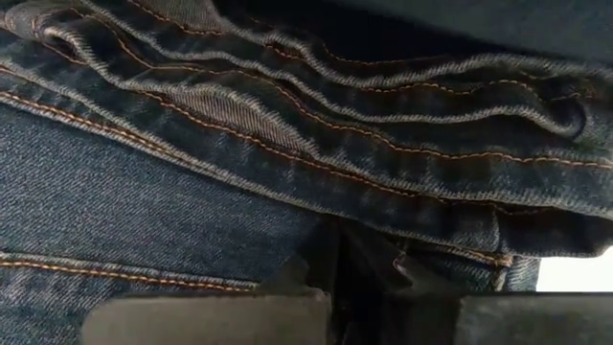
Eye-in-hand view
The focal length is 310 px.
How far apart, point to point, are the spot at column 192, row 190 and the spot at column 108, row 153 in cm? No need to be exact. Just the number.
4
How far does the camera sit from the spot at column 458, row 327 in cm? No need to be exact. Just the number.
4
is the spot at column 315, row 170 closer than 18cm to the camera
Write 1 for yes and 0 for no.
1
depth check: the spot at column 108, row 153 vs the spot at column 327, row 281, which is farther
spot at column 108, row 153
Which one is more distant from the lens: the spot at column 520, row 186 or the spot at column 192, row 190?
spot at column 192, row 190
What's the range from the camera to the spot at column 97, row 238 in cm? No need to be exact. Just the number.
11
